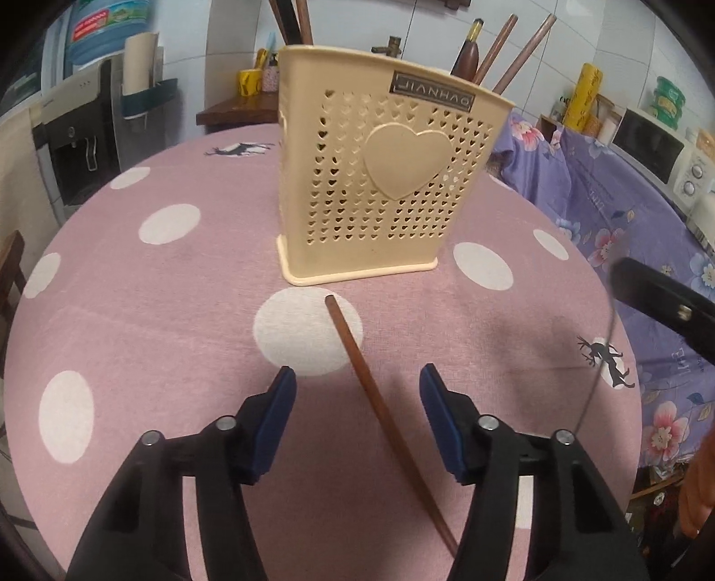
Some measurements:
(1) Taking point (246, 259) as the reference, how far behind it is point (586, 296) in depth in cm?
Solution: 6.5
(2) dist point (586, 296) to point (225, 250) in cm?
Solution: 42.1
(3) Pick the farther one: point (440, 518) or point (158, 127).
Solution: point (158, 127)
